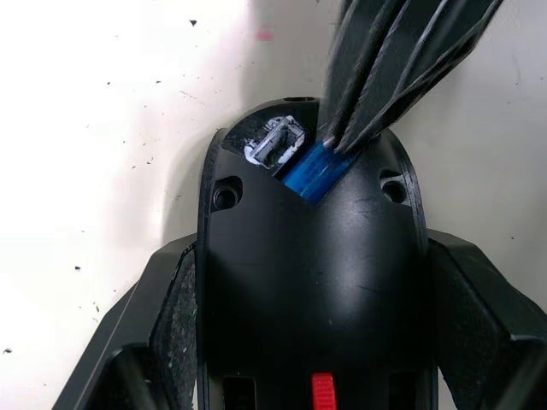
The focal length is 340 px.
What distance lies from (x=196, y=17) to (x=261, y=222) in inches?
3.60

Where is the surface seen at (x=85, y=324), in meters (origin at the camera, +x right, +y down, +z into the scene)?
(-0.057, 0.036, 0.100)

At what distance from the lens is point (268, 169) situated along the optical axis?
0.084 meters

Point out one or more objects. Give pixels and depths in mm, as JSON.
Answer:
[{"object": "receiver", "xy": [275, 143], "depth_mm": 86}, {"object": "battery", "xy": [315, 169], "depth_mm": 82}]

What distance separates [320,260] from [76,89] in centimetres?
10.6

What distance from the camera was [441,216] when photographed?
0.107 metres

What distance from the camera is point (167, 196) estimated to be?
0.109 m

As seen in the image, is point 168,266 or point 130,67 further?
point 130,67

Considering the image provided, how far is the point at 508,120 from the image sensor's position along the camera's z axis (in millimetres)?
113

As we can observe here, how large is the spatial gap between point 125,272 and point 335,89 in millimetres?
81

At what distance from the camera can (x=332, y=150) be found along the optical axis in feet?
0.270

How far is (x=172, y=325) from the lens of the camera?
0.208ft

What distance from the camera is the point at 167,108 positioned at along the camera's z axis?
116mm

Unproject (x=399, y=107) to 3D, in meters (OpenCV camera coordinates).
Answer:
(0.029, -0.023, 0.078)

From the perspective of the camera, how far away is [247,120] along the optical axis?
0.089 metres
